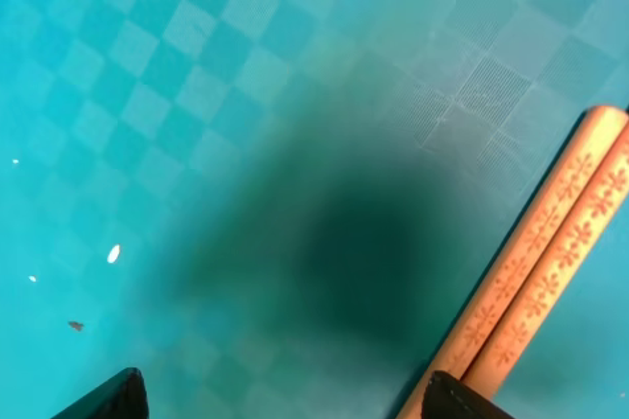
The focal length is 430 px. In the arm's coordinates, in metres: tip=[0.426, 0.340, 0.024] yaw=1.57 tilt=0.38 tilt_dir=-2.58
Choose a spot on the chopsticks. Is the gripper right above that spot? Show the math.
Chopsticks: pixel (551, 276)
Where the gripper would land: (301, 353)
Offset right in the picture ≈ 0.060 m
Offset up in the picture ≈ 0.025 m
Picture right, in the arm's axes = (cos(yaw), sin(yaw)) = (cos(1.57), sin(1.57)) = (0.001, 1.000)
Picture up, in the arm's axes = (-sin(yaw), cos(yaw)) = (-1.000, 0.001)
Move = offset right × picture right + offset up × picture up = 0.060 × (0.001, 1.000) + 0.025 × (-1.000, 0.001) = (-0.025, 0.060) m
Goal = tip + move = (0.426, 0.340) + (-0.025, 0.060) = (0.401, 0.400) m
Distance to move = √((-0.025)² + 0.060²) = 0.065 m
Lined up (within 0.02 m)? 0.065 ≥ 0.02, so no
